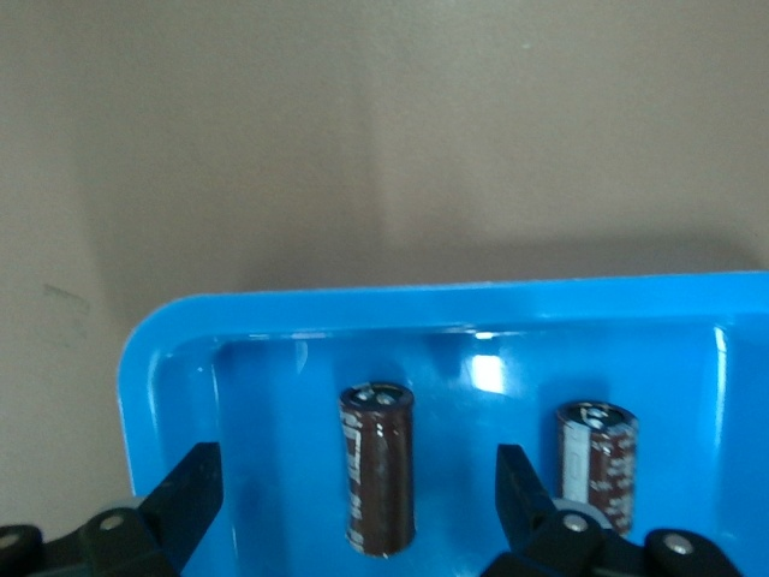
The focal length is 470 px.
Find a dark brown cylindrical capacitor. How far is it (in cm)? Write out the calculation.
Pixel: (375, 409)
Endpoints: (347, 469), (410, 469)
Apparent span = 410 - 347 = 63 px
True span ~ 2.4 cm
Distance from the camera = focal length * true span / apparent span = 470 * 2.4 / 63 = 17.9 cm
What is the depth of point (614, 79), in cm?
17.5
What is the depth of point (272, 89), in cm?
17.7
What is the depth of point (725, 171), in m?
0.18
